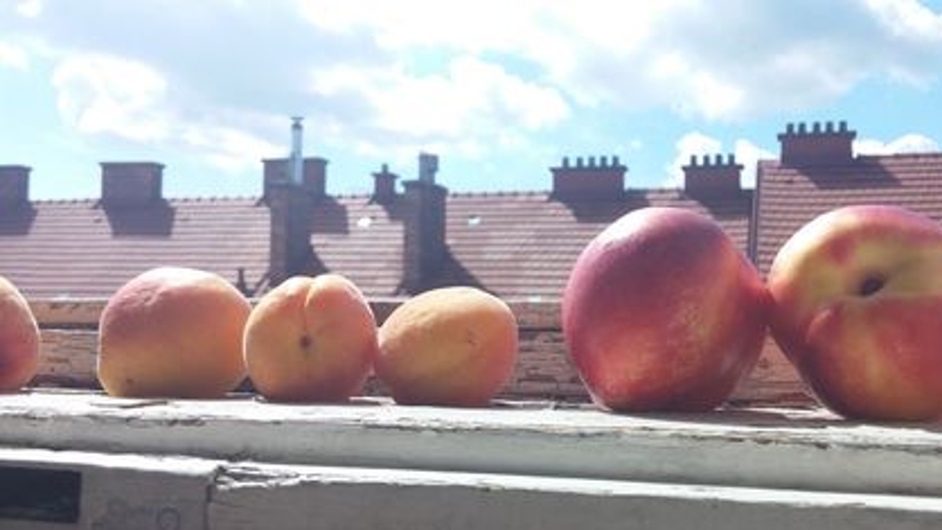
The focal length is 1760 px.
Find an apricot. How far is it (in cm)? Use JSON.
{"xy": [172, 337], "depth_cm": 55.9}
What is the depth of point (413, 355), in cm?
55.7
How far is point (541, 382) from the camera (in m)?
0.58
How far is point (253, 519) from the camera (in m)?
0.51
